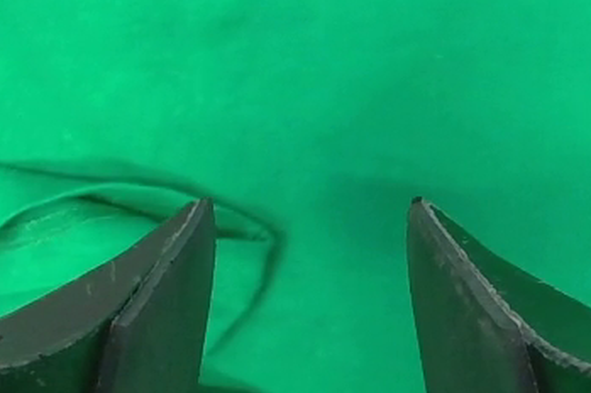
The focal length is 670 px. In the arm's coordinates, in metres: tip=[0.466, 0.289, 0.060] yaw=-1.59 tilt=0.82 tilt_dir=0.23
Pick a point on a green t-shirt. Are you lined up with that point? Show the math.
Green t-shirt: pixel (551, 17)
Going straight down, the gripper lands at: (346, 192)
Offset right in the image ≈ 0.053 m
Offset up in the image ≈ 0.047 m
Image right, in the arm's axes = (cos(yaw), sin(yaw)) = (cos(-1.59), sin(-1.59)) = (-0.019, -1.000)
Image up, in the arm's axes = (-sin(yaw), cos(yaw)) = (1.000, -0.019)
Move = offset right × image right + offset up × image up = 0.053 × (-0.019, -1.000) + 0.047 × (1.000, -0.019) = (0.046, -0.054) m
Goal = tip + move = (0.466, 0.289) + (0.046, -0.054) = (0.512, 0.235) m
Distance to move = √(0.046² + (-0.054)²) = 0.071 m
Lined up (within 0.02 m)? 0.071 ≥ 0.02, so no
